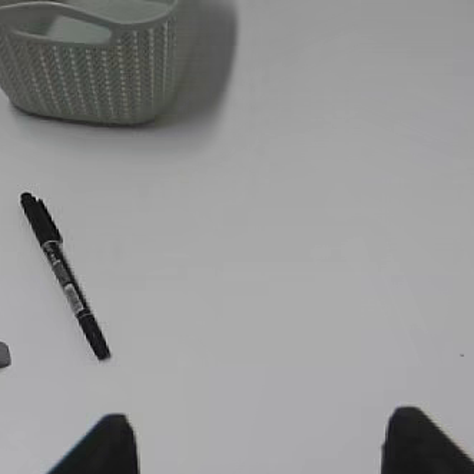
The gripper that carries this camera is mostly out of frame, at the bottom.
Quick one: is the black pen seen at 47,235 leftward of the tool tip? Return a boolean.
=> True
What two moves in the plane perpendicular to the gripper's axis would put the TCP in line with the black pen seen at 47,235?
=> 0.129 m left, then 0.063 m down.
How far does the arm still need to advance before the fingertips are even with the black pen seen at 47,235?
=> 0.325 m.
